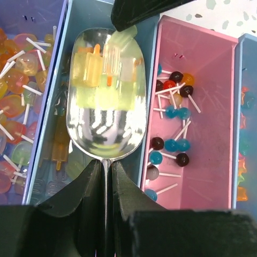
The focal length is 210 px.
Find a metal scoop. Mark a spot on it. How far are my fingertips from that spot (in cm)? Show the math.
Where the fingertips would meet: at (106, 164), depth ≈ 14.8 cm
Metal scoop: at (104, 123), depth ≈ 14.3 cm
Forward = object depth - fingertip depth = 14.3 - 14.8 = -0.5 cm
Right of the fingertips ≈ -0.1 cm
Down from the fingertips ≈ -2.9 cm
Straight-line distance = √(forward² + right² + down²) = √((-0.5)² + (-0.1)² + (-2.9)²) = 2.9 cm
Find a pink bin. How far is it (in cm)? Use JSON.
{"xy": [206, 80], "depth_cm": 22.1}
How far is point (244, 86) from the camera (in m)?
0.259
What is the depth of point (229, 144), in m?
0.178
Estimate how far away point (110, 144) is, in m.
0.138
